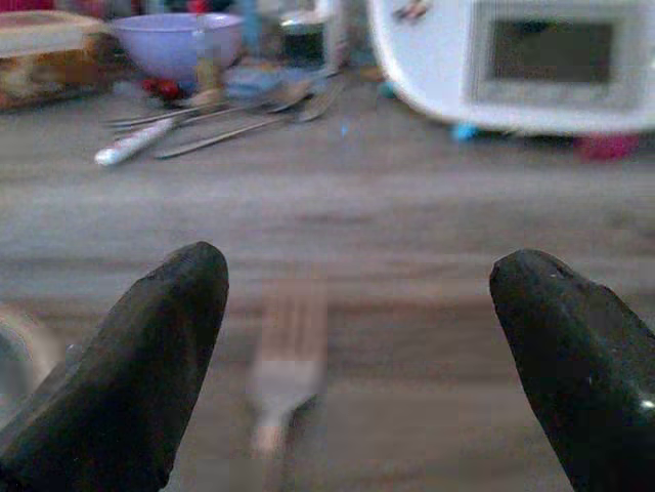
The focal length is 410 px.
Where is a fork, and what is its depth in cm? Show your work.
Pixel: (290, 361)
Edge pixels: (252, 378), (317, 391)
Apparent size = sqrt((317 - 252)^2 + (391 - 378)^2) = 66 px
Physical size: about 2.4 cm
Distance from the camera = focal length * physical size / apparent size = 410 * 2.4 / 66 = 14.9 cm
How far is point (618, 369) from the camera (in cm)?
6.0
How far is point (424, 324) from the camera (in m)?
0.167
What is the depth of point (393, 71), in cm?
32.5
